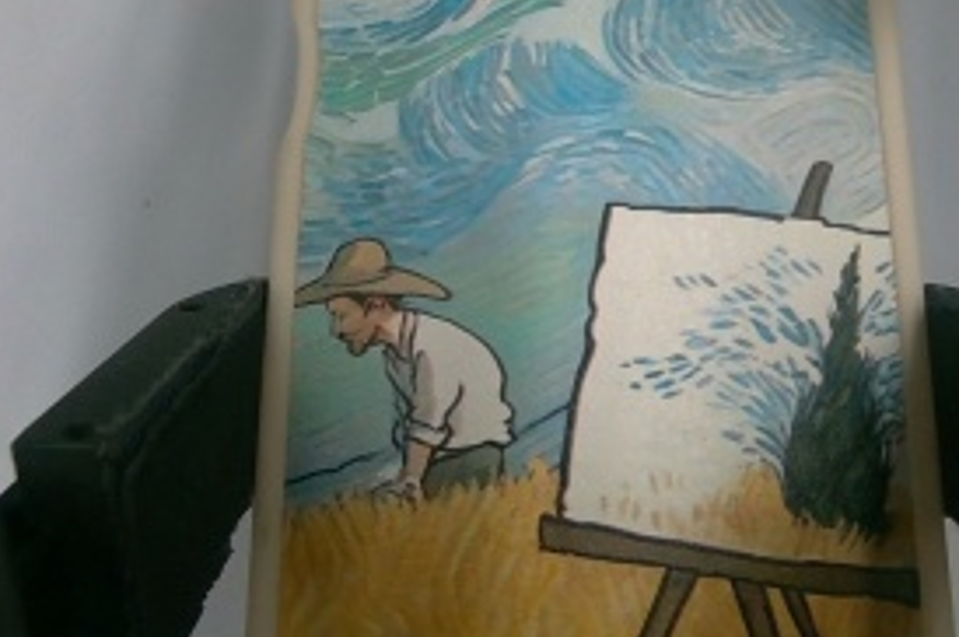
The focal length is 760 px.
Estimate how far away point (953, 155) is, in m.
0.20
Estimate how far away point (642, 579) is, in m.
0.07
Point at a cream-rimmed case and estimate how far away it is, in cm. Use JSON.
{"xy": [600, 481], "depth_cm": 7.6}
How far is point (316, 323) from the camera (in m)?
0.08
